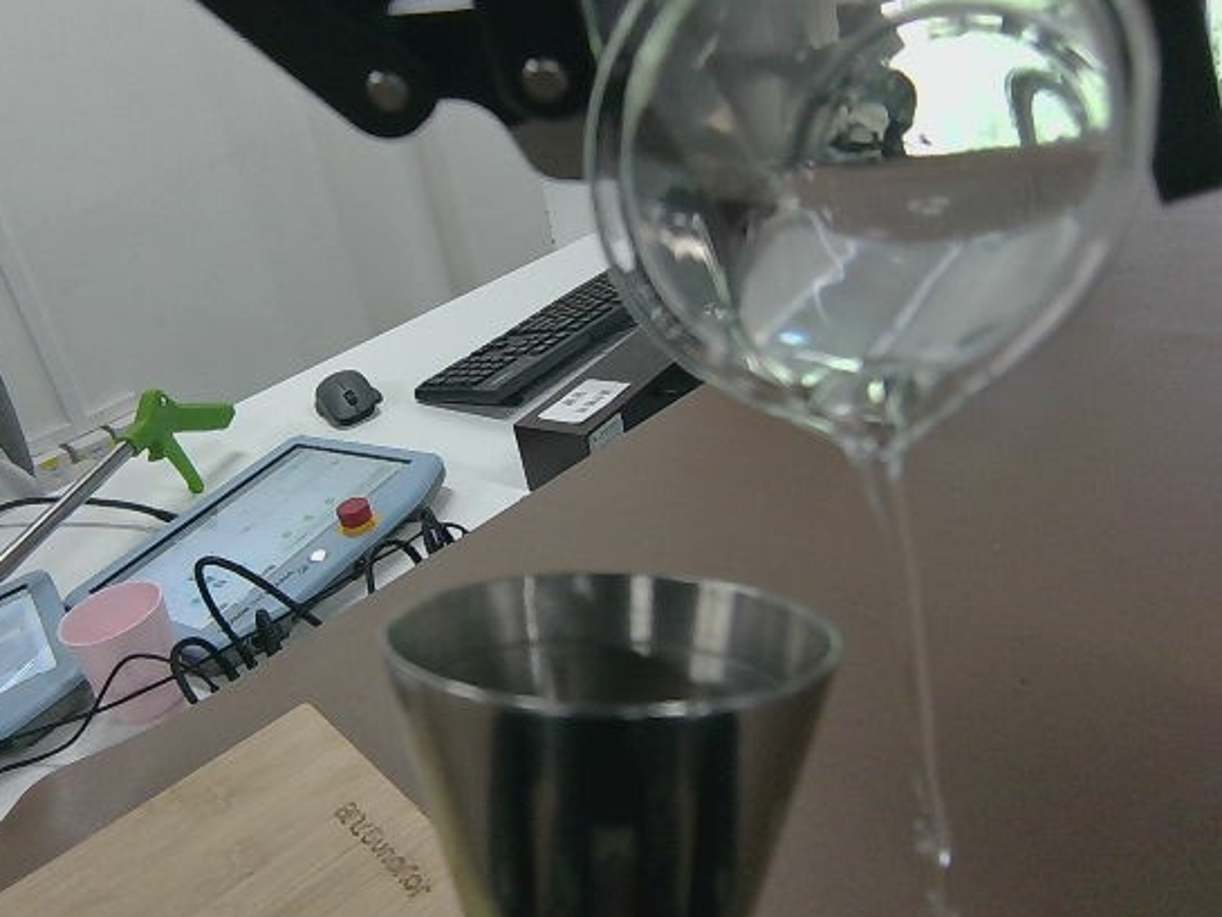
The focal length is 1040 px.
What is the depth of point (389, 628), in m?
0.11
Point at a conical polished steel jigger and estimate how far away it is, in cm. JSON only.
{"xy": [611, 727], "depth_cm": 9.0}
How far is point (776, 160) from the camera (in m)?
0.12
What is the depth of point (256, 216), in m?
2.60
